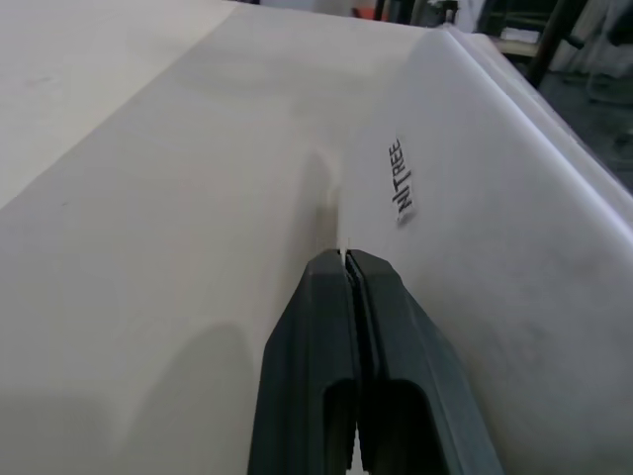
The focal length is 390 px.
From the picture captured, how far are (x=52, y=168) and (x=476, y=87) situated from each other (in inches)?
8.88

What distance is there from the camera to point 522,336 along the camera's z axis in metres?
0.075

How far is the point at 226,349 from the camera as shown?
0.144m

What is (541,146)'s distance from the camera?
0.270ft

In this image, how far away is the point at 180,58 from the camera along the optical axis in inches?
14.35

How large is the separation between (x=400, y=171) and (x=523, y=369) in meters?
0.072

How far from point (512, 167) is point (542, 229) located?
1.7 cm

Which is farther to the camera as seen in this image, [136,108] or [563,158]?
[136,108]

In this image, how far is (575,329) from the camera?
0.068 metres

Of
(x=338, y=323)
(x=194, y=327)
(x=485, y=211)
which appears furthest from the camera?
(x=194, y=327)

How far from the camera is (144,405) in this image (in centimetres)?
12.5

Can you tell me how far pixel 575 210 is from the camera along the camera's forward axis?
7.2 cm

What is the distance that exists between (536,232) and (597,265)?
13mm

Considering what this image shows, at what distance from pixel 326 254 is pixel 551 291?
4.5 cm

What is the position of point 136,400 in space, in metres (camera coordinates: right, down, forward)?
(-0.058, 0.052, 0.127)

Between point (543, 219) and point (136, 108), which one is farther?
point (136, 108)

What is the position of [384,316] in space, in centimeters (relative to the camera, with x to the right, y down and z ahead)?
(1.2, 1.3, 6.7)

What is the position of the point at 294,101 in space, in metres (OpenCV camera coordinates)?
(-0.017, -0.114, 0.317)

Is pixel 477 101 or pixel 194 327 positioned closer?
pixel 477 101

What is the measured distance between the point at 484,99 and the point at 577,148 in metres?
0.028

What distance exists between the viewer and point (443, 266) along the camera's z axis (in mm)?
95

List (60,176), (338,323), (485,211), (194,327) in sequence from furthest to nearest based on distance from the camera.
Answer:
(60,176)
(194,327)
(485,211)
(338,323)

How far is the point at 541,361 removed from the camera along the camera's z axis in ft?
0.233
